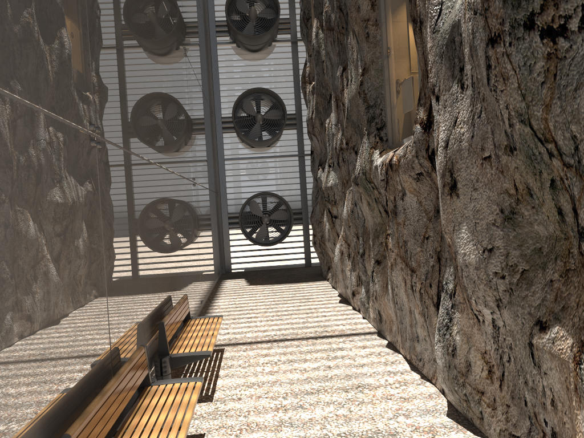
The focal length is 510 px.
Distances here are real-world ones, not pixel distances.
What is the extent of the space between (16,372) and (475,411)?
3.37 m

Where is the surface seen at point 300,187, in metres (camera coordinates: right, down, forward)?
(0.27, -1.00, 16.31)

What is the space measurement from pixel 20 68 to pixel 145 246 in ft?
9.38

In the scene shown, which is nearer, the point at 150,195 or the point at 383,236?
the point at 150,195

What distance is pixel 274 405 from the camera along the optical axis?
4.88 m

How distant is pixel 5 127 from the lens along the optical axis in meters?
2.42

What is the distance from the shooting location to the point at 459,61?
154 inches

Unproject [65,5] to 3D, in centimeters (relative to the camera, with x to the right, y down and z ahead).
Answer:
(-150, -141, 335)

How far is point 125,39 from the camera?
4.96 m

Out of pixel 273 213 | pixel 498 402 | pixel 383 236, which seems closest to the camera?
pixel 498 402

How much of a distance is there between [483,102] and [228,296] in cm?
877

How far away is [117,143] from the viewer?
4.41 meters

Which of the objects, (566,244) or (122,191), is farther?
(122,191)

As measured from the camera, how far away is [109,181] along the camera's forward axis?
409 cm

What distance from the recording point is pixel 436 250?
4976 millimetres

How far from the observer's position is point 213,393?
531 centimetres

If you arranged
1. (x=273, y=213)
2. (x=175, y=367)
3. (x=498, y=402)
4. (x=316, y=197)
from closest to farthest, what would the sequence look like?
(x=498, y=402) → (x=175, y=367) → (x=316, y=197) → (x=273, y=213)

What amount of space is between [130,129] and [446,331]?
3493 mm

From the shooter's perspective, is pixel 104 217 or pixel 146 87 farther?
pixel 146 87

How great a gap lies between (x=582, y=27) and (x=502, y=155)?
39.7 inches

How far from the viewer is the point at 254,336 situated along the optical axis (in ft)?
25.1

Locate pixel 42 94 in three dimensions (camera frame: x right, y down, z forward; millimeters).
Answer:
(-1420, -706, 2879)

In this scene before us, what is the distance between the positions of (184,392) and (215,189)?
1129 cm
